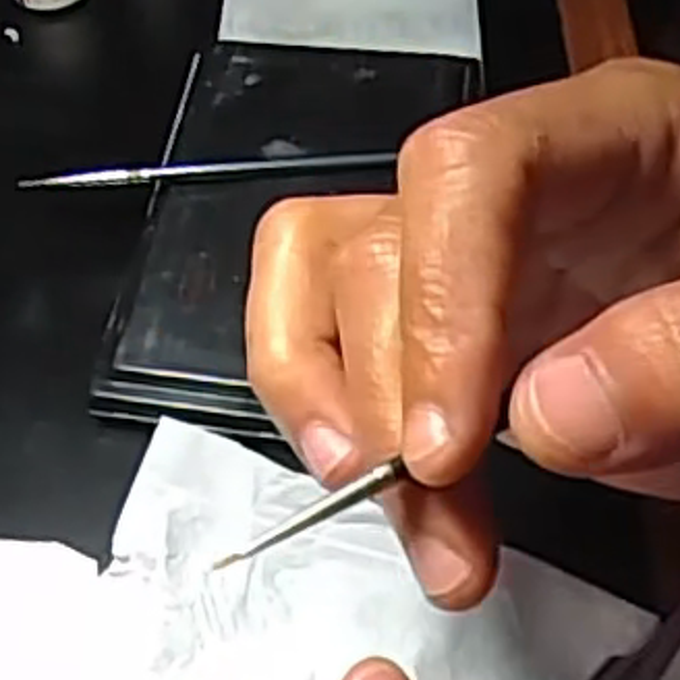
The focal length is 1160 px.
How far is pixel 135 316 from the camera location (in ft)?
1.069

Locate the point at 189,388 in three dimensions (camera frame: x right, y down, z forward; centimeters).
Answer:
(-4.2, 1.3, 31.7)

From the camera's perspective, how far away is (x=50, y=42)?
444mm

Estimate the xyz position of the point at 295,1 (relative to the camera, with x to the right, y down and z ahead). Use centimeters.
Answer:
(-1.7, -13.0, 43.9)

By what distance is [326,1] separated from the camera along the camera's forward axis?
439 mm

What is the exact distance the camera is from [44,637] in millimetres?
281

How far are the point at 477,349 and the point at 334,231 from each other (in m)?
0.053

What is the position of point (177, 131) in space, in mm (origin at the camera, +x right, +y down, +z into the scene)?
(-55, -70, 383)

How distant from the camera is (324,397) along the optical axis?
194mm

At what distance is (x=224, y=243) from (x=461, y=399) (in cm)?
18.9

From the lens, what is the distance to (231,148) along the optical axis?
14.50 inches

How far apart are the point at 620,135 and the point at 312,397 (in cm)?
6.3

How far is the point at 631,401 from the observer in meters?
0.165

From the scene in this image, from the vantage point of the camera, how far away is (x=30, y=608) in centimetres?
28.4

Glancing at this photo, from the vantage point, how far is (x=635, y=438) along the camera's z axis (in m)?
0.166
